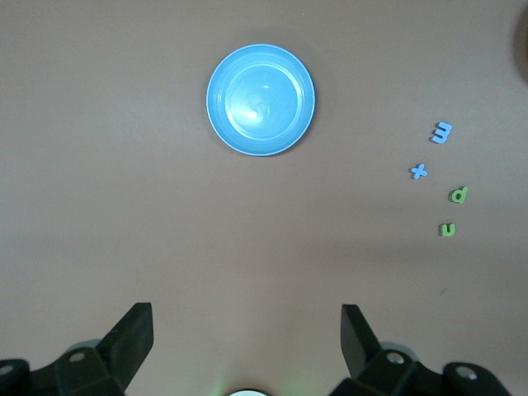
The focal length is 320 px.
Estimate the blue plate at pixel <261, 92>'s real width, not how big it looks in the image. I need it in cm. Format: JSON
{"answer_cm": 19.9}
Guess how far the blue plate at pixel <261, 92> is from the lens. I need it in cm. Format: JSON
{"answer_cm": 60.2}
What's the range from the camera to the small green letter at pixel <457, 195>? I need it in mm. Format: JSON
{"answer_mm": 606}
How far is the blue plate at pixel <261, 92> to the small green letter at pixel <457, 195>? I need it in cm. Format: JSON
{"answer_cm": 42.2}
